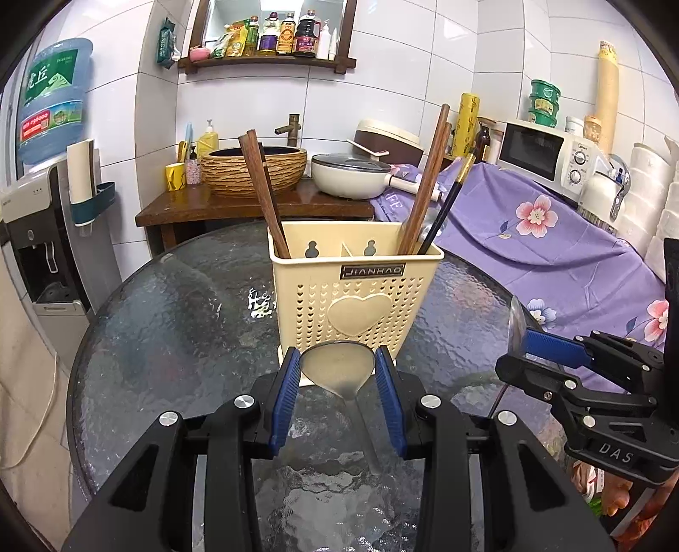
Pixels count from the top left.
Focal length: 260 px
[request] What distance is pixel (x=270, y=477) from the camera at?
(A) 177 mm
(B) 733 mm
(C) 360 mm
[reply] (A)
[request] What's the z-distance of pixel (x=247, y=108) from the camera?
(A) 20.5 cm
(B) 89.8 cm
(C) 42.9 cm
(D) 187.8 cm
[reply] (B)
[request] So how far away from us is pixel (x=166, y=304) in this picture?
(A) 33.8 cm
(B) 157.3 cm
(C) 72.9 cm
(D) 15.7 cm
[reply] (A)
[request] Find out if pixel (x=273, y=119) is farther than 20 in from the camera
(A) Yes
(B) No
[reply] (A)
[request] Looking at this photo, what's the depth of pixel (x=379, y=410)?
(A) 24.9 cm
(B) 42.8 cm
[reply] (A)
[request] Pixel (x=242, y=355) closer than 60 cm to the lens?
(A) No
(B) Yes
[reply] (B)
